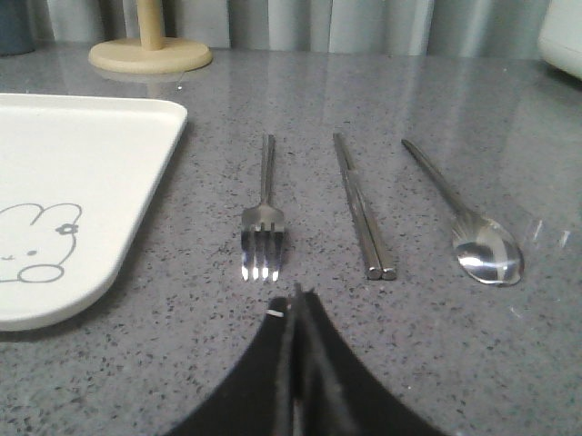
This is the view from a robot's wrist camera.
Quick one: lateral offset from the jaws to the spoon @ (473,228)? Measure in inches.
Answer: right 4.1 in
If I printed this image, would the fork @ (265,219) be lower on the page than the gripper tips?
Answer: no
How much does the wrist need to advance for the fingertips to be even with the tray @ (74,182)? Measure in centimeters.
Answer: roughly 18.2 cm
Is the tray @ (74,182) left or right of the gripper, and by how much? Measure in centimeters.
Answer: left 14.4 cm
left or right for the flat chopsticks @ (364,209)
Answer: right
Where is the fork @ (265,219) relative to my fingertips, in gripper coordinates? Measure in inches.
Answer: left 0.7 in, down 0.8 in, forward 5.1 in
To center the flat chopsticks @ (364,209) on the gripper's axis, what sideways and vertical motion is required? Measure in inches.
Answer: right 1.7 in, down 1.0 in
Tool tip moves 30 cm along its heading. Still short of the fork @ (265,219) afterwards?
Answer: no
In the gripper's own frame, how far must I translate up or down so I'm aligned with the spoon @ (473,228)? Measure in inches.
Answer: down 1.3 in
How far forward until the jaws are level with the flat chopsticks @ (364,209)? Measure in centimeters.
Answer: roughly 15.8 cm
